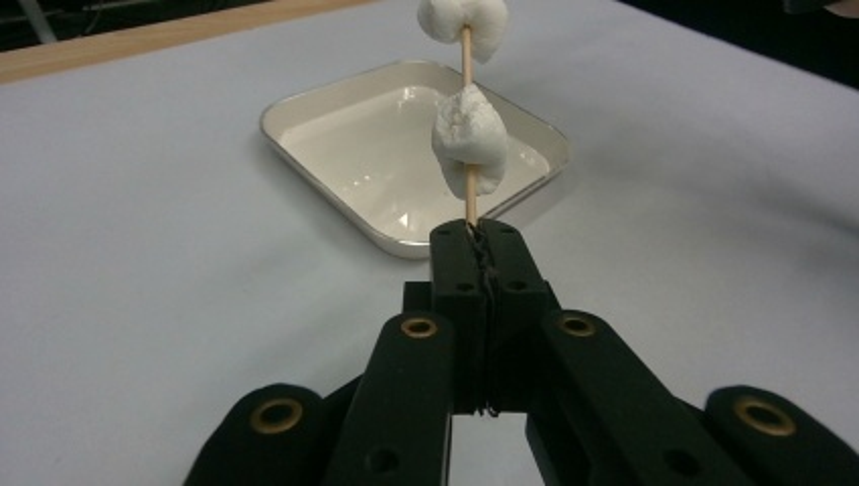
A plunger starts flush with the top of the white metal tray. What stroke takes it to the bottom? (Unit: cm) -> ~1.6 cm.
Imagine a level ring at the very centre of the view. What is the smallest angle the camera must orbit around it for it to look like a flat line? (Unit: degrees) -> ~48 degrees.
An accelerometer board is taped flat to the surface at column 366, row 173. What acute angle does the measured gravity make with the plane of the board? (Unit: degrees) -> ~90 degrees.
